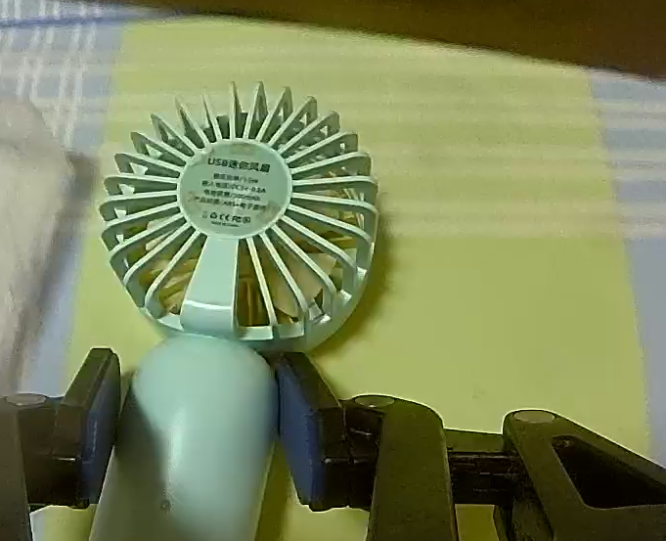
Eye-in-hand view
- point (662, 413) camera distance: 7 inches
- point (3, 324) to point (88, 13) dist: 4 inches
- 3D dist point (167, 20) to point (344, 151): 4 inches
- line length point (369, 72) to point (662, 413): 5 inches
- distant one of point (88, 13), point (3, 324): Point (88, 13)
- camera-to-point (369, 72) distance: 8 inches
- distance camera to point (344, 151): 6 inches
